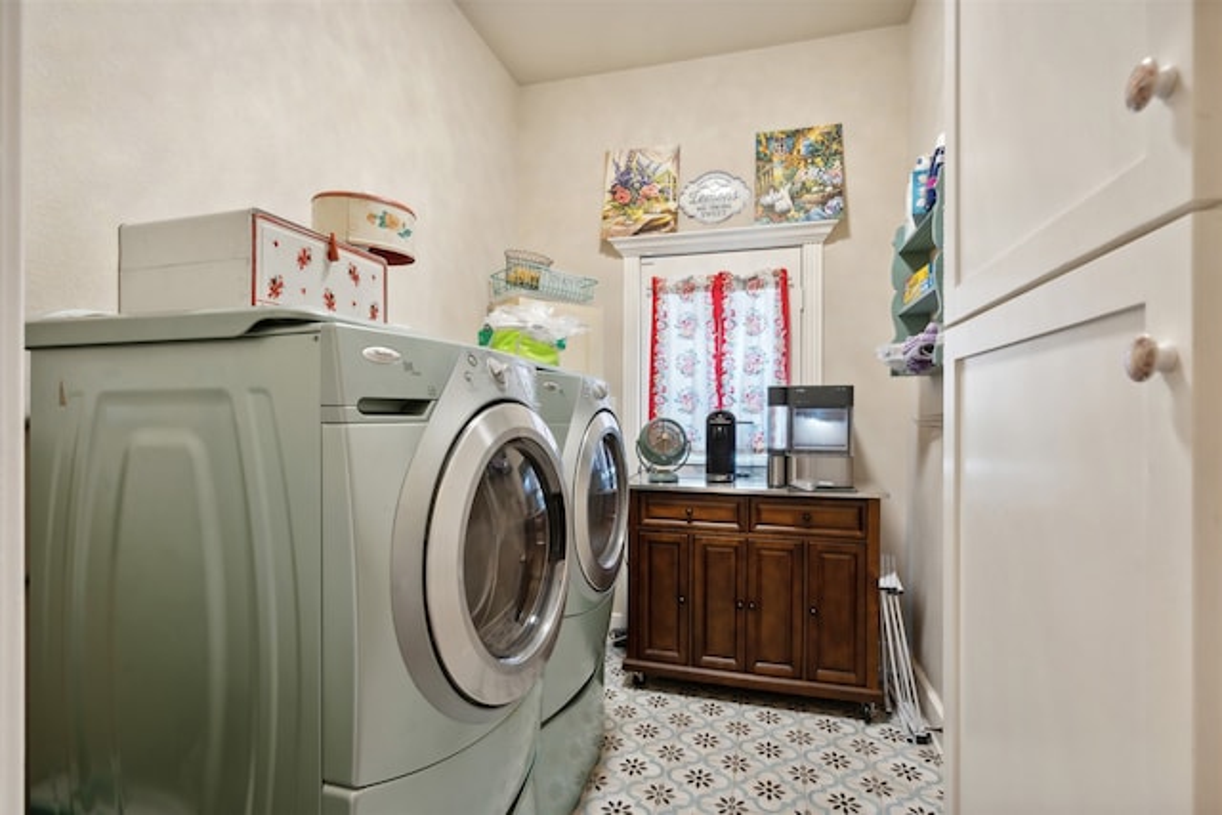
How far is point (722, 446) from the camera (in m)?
2.602
